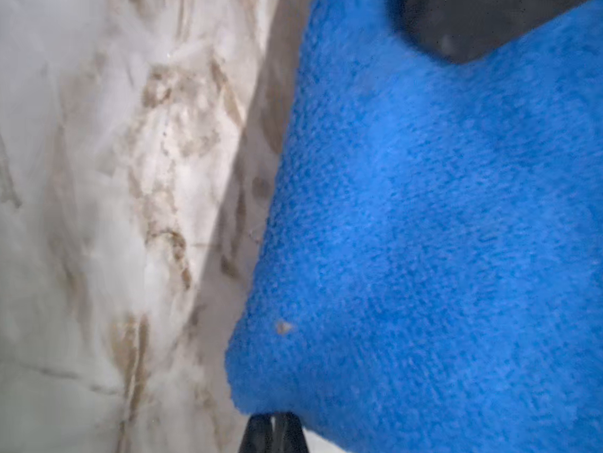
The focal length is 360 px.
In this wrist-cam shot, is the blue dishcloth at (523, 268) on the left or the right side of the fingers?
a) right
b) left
a)
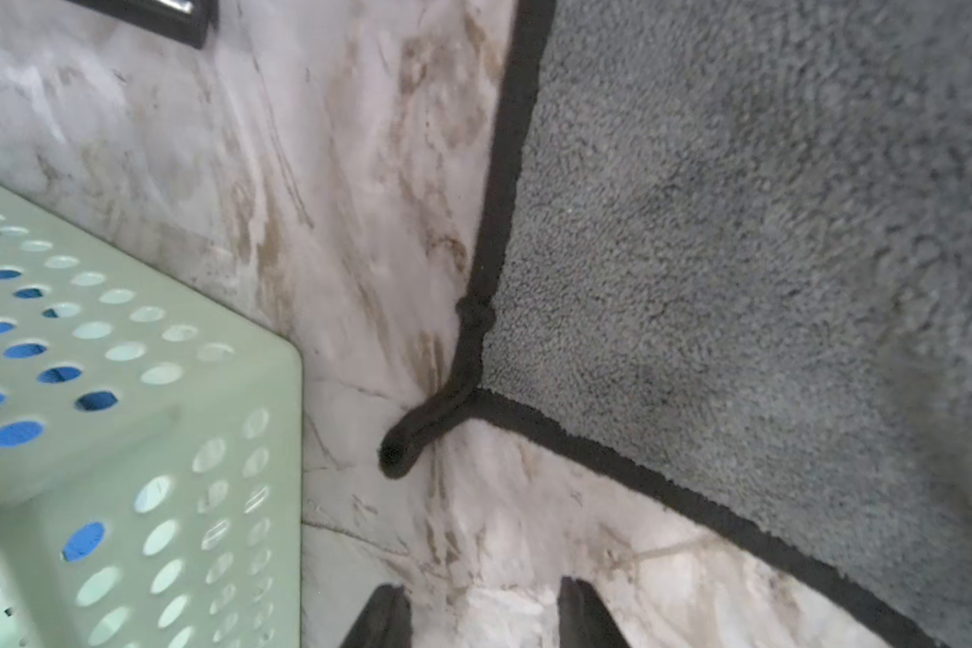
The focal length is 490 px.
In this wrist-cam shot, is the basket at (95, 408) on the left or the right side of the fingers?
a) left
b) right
a)
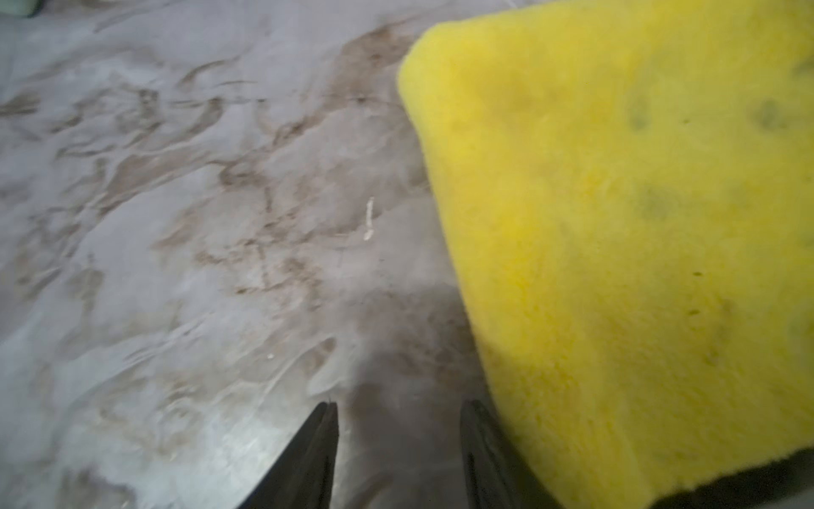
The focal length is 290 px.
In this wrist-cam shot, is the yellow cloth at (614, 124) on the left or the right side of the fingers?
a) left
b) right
b)
